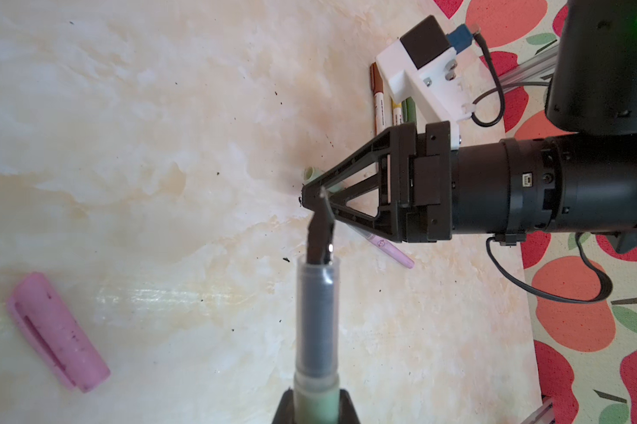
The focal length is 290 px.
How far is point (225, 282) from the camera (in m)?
0.20
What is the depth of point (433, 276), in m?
0.39
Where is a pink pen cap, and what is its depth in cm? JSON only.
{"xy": [39, 312], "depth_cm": 13.3}
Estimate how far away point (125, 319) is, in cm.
16.1
